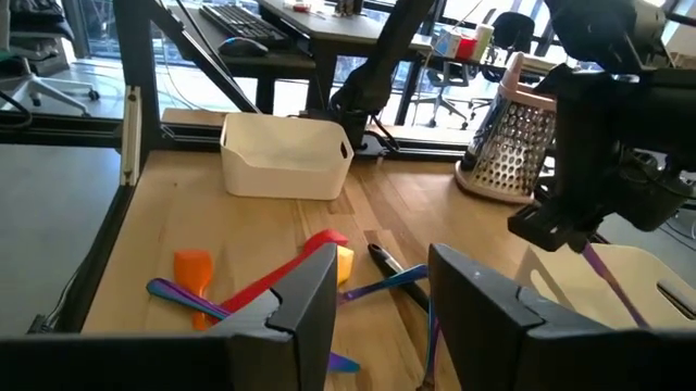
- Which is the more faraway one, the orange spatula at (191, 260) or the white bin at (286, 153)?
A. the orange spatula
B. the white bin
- B. the white bin
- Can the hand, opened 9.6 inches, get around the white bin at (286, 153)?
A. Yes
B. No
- A. Yes
